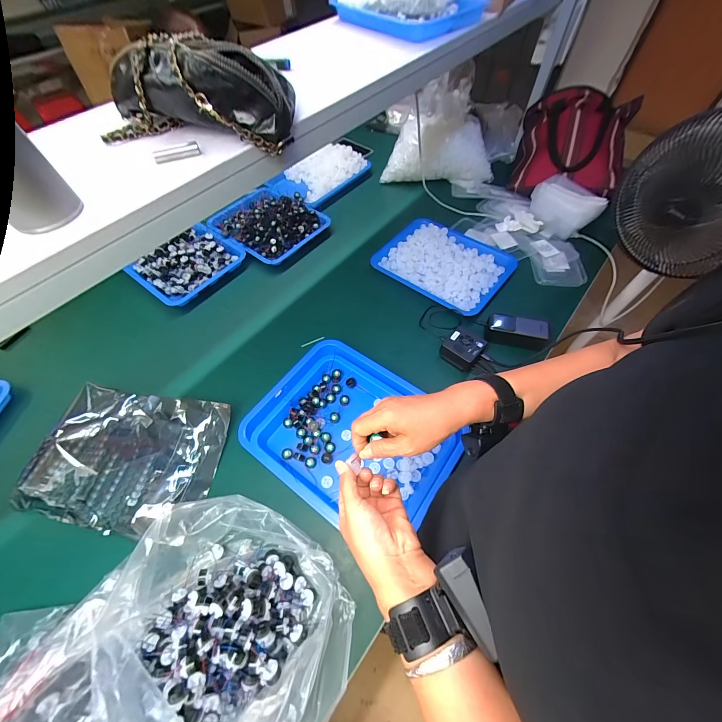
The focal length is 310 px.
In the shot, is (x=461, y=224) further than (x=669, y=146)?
Yes

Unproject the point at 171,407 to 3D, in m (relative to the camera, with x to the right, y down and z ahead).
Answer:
(-0.400, 0.099, 0.663)

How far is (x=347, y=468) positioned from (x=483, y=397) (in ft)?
0.563

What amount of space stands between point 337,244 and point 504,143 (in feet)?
2.195

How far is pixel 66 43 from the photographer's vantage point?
166.9 centimetres

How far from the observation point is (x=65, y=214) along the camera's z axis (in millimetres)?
329

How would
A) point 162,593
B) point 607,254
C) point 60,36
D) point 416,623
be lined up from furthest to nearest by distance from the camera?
point 60,36, point 607,254, point 162,593, point 416,623

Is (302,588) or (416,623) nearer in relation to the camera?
(416,623)

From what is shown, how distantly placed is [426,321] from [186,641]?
2.327 feet

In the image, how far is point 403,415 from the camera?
0.344m

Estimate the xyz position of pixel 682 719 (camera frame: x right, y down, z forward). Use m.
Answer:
(0.117, 0.131, 0.114)

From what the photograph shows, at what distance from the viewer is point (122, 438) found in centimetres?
62.4

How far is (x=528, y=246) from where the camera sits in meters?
0.876

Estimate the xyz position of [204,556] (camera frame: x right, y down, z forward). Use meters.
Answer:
(-0.264, 0.329, 0.529)

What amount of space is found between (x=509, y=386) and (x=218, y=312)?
2.583ft

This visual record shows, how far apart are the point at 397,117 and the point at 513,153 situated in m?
0.411

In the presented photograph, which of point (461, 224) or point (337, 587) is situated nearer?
point (337, 587)

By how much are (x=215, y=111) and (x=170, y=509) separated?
2.003 ft

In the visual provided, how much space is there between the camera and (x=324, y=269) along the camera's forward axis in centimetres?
96.1

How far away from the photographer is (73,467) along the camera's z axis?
586mm

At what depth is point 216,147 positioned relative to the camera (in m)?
0.387

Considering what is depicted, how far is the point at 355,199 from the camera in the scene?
0.985m

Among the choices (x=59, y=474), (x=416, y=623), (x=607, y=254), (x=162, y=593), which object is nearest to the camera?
(x=416, y=623)
